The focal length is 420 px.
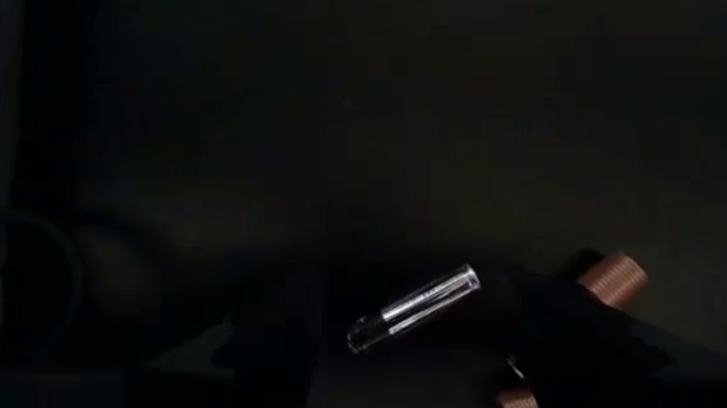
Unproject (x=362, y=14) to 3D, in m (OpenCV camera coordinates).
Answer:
(-0.001, -0.065, 0.144)

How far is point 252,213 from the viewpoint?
138mm

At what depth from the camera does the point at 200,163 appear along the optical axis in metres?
0.138

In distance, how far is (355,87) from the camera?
143 mm

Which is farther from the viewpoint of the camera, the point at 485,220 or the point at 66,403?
the point at 485,220

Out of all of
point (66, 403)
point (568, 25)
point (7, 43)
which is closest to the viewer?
point (66, 403)

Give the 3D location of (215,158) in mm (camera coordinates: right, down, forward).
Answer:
(-49, -15, 139)

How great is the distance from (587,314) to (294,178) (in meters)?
0.095

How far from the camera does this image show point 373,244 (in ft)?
0.460

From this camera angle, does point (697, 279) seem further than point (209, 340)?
Yes

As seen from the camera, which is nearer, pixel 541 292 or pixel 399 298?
pixel 541 292

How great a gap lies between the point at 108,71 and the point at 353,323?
0.115 m

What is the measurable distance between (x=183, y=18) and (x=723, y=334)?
21.7 centimetres

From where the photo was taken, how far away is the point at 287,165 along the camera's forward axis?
14.0cm

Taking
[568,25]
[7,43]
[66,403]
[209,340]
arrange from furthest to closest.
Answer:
[568,25], [7,43], [209,340], [66,403]

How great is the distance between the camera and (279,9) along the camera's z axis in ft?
0.468

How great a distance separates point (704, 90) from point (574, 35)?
0.052m

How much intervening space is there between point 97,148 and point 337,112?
79 mm

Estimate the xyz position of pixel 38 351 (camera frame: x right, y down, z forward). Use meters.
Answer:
(-0.098, 0.045, 0.126)

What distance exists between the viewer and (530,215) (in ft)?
0.471

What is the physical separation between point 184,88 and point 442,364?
12.5 centimetres

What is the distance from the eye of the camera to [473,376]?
13.8 centimetres

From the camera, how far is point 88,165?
5.37 inches
